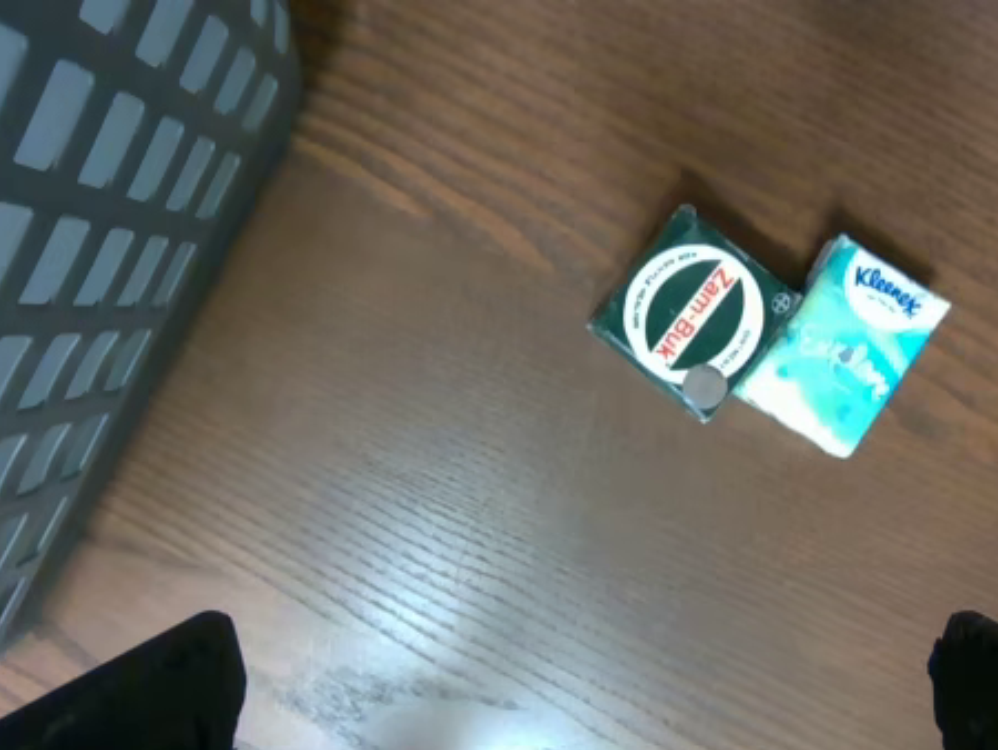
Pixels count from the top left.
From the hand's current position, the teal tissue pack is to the right.
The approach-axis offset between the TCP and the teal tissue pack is 0.185 m.
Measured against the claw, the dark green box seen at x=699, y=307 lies right.
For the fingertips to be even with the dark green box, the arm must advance 0.201 m.
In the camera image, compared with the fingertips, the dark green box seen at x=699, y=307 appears higher.
